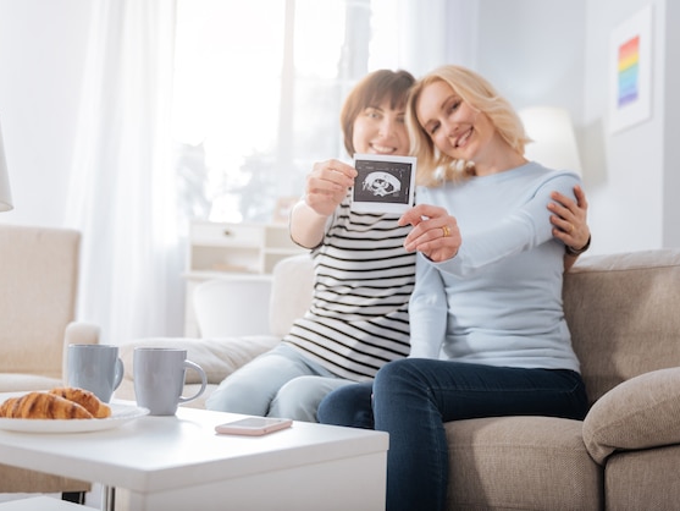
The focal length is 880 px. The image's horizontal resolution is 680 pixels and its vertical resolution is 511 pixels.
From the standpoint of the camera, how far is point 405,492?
4.38ft

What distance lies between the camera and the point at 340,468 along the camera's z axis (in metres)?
1.06

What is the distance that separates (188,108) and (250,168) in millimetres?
442

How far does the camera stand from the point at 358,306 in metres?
1.88

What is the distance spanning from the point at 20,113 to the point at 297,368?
3124 millimetres

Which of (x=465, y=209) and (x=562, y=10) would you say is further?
(x=562, y=10)

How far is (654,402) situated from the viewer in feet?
4.26

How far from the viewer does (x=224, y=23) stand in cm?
454

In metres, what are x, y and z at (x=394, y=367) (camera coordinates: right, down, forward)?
(0.09, 0.19, 1.46)

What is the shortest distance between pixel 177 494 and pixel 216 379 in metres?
1.20

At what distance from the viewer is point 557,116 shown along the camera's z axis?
13.4ft

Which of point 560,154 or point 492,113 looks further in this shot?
point 560,154

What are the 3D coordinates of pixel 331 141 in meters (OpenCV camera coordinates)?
(-0.05, -0.60, 4.62)

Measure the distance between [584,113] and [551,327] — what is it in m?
3.10

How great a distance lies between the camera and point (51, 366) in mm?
2711

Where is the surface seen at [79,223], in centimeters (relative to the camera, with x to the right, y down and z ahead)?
(-126, -16, 423)

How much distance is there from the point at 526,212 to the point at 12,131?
3412 mm

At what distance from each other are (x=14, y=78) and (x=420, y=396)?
361 cm

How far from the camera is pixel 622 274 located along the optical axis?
72.5 inches

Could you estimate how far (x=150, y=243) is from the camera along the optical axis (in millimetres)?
4264
